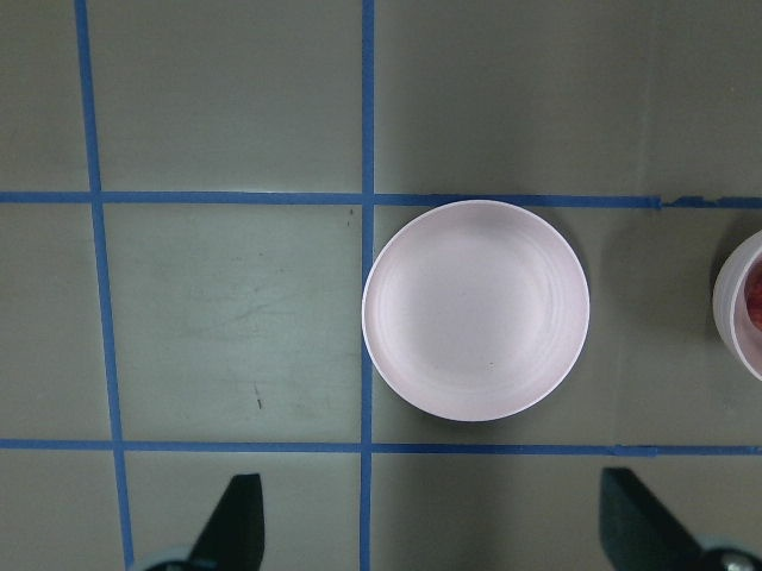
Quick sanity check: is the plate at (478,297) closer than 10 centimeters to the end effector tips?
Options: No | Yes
No
